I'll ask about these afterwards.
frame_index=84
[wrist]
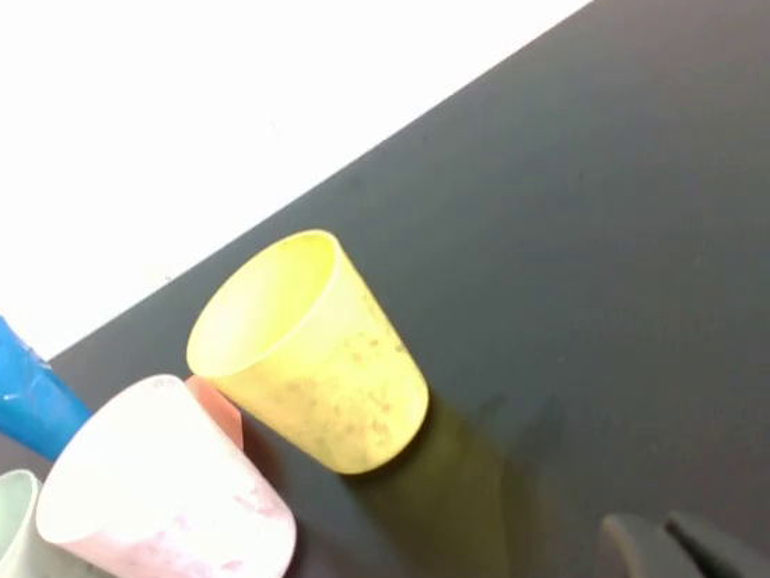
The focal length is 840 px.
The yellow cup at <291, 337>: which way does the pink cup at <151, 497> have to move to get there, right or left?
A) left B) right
B) right

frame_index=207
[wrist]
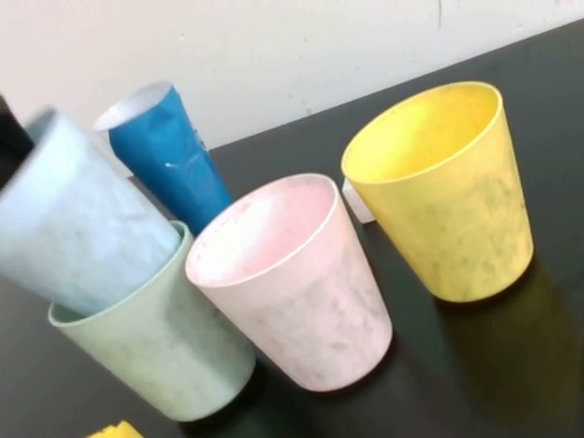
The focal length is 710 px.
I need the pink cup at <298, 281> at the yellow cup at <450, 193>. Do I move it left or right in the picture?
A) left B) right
B) right

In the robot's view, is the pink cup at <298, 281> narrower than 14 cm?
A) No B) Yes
B) Yes

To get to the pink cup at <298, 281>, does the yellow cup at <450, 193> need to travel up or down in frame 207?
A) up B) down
B) down

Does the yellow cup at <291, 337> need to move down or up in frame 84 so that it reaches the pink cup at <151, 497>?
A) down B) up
A) down

